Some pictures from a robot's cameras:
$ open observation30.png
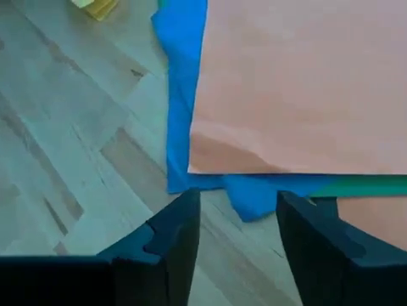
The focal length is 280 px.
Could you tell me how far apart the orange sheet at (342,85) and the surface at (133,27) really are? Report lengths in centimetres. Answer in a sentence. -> I'd say 21.9 cm.
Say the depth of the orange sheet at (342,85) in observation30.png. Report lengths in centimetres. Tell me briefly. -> Depth: 18.8 cm.
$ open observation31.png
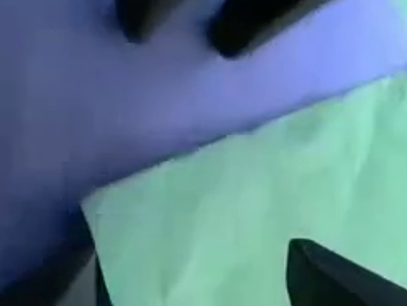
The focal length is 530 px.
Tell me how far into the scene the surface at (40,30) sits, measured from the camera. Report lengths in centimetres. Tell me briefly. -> 10.8 cm.
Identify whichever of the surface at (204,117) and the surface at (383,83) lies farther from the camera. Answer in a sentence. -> The surface at (383,83) is further away.
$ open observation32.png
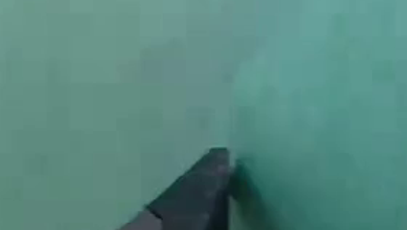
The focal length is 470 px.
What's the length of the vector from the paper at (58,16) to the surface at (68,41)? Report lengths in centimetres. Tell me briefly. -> Estimated: 0.7 cm.
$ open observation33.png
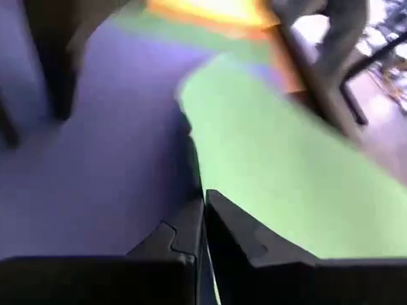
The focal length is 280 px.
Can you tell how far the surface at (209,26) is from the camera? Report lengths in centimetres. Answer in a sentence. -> That's 29.5 cm.
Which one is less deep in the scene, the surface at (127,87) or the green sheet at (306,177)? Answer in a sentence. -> The closer one is the surface at (127,87).
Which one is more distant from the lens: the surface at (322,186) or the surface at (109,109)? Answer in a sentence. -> It's the surface at (322,186).
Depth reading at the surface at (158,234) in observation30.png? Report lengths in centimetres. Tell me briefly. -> 6.7 cm, roughly.
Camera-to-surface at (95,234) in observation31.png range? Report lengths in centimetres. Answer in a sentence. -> It's 10.9 cm away.
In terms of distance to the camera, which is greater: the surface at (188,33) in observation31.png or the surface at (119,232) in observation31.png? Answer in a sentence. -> I'd go with the surface at (188,33) in observation31.png.
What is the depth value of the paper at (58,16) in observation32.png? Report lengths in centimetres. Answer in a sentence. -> The paper at (58,16) in observation32.png sits about 12.4 cm away.
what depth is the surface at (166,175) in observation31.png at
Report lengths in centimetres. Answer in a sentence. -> I'd say 12.5 cm.
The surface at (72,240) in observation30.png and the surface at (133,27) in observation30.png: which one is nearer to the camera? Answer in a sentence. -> That's the surface at (72,240) in observation30.png.
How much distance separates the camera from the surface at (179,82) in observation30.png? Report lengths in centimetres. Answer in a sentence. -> That's 24.2 cm.
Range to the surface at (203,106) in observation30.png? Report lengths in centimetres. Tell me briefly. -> Around 22.2 cm.
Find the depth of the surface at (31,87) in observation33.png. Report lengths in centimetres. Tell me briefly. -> Roughly 16.7 cm.
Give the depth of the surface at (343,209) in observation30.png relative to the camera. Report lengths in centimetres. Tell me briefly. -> Close to 16.5 cm.
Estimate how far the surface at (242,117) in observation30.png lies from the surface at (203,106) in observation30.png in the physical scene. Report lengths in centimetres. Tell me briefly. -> Approximately 3.5 cm.
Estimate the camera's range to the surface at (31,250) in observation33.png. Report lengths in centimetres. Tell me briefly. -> Depth: 13.1 cm.
